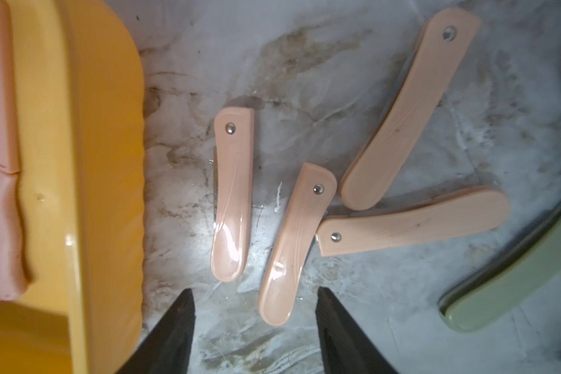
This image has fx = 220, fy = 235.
Is the mustard-yellow shallow plastic tub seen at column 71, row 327 within a radius of 0.04 m around the gripper fingertips? Reply YES or NO.
NO

Is the salmon-pink plastic fruit knife seen at column 235, row 118 within a radius of 0.06 m around the gripper fingertips? Reply YES or NO.
NO

